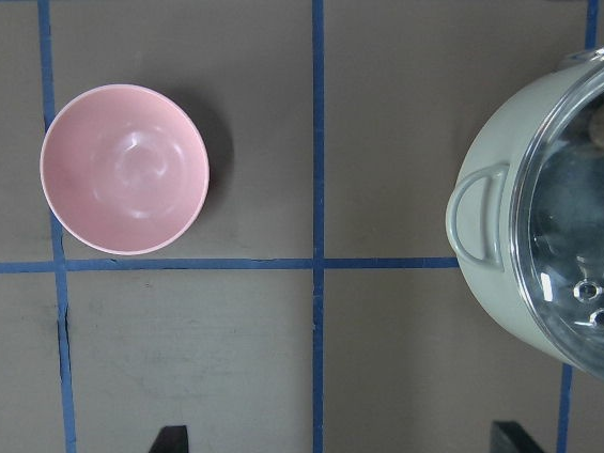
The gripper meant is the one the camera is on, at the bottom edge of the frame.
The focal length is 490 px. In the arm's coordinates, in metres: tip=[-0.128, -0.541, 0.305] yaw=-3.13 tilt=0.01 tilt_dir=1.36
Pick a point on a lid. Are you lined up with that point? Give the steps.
Lid: at (573, 213)
Spot straight below the gripper: (310, 283)
Error right in the picture ~ 0.221 m
Error up in the picture ~ 0.064 m
Picture right, in the arm's axes = (cos(yaw), sin(yaw)) = (cos(-3.13), sin(-3.13)) = (-1.000, -0.012)
Picture up, in the arm's axes = (-sin(yaw), cos(yaw)) = (0.012, -1.000)
Move = error right * picture right + error up * picture up = 0.221 * (-1.000, -0.012) + 0.064 * (0.012, -1.000) = (-0.220, -0.067) m
Goal = tip + move = (-0.128, -0.541) + (-0.220, -0.067) = (-0.348, -0.608) m
Distance to move = sqrt((-0.220)**2 + (-0.067)**2) = 0.230 m
Lined up (within 0.02 m)? 0.230 >= 0.02, so no
